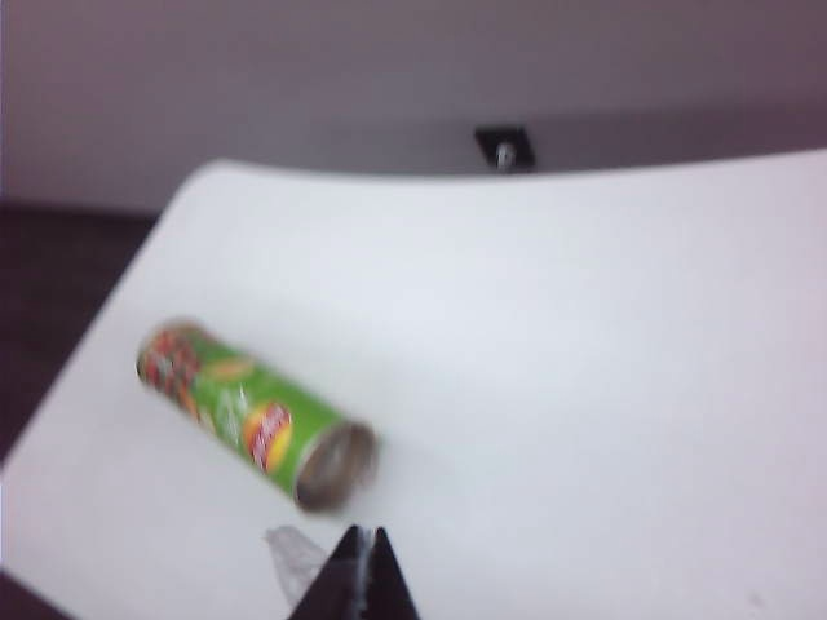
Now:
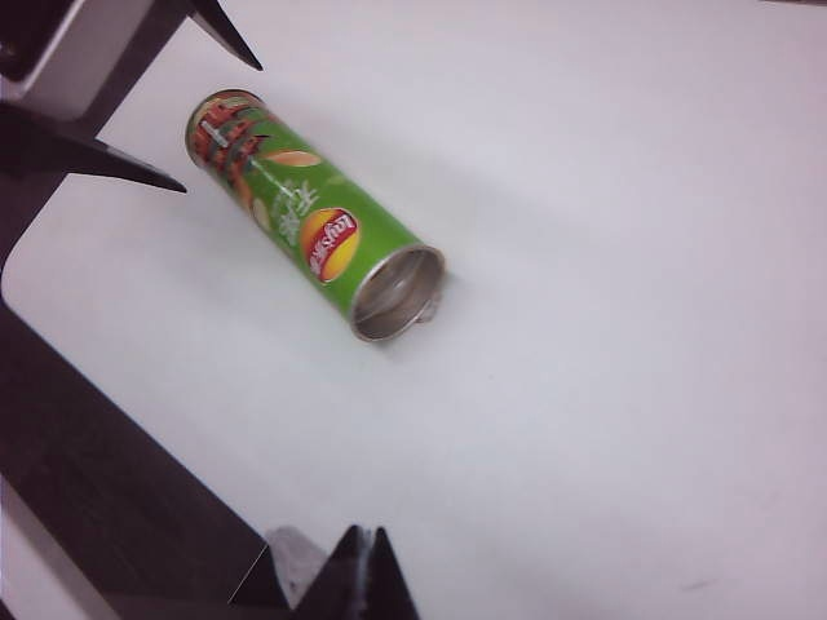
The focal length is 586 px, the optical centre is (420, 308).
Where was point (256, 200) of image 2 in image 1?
[202, 410]
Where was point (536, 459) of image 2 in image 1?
[485, 596]
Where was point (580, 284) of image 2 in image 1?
[492, 424]
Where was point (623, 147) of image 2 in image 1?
[503, 302]
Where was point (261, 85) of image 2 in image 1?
[202, 305]
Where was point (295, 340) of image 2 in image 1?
[254, 530]
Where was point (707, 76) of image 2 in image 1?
[555, 235]
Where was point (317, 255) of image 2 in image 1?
[258, 447]
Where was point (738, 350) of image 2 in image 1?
[629, 455]
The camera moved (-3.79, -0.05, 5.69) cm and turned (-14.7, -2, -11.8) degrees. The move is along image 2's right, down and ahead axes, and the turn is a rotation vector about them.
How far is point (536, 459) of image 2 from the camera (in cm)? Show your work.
Same point in image 1: (485, 596)
Lens distortion: small
Corrected for the turn = (485, 596) rotated by (14.7, 2, 11.8) degrees = (459, 437)
Parallax in x = 459 − 536 = -77 px
Pixels from centre = 459 − 420 = 39 px
Depth = (focal length × move right − pixels from centre × move ahead) ÷ parallax = (586 × (-3.79) − 39 × 5.69) ÷ (-77) = (-2220.94 − 221.91) ÷ (-77) = -2442.85 ÷ (-77) = 31.7 cm
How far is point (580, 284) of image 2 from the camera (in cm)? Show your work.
Same point in image 1: (492, 424)
Lens distortion: small
Corrected for the turn = (492, 424) rotated by (14.7, 2, 11.8) degrees = (502, 287)
Parallax in x = 502 − 580 = -78 px
Pixels from centre = 502 − 420 = 82 px
Depth = (focal length × move right − pixels from centre × move ahead) ÷ parallax = (586 × (-3.79) − 82 × 5.69) ÷ (-78) = (-2220.94 − 466.58) ÷ (-78) = -2687.52 ÷ (-78) = 34.5 cm
